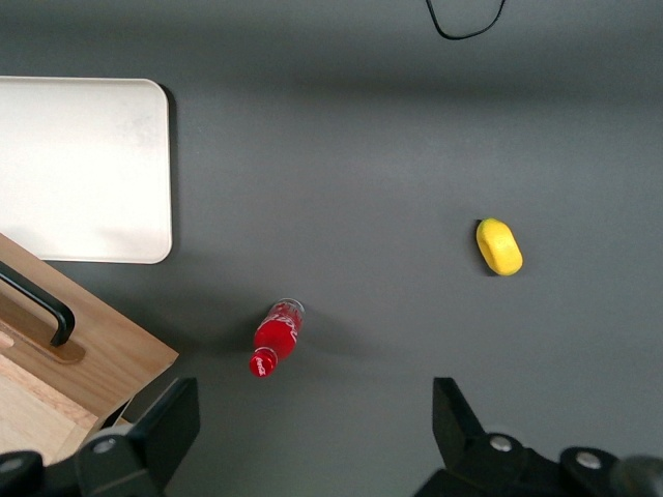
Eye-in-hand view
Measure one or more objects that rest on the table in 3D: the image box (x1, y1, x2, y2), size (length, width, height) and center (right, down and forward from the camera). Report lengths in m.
1. red soda bottle: [250, 298, 305, 378], [0.049, 0.042, 0.188], [-0.065, 0.104, 0.524] m
2. yellow lemon: [477, 218, 523, 275], [0.081, 0.043, 0.053], [0.233, -0.003, 0.566] m

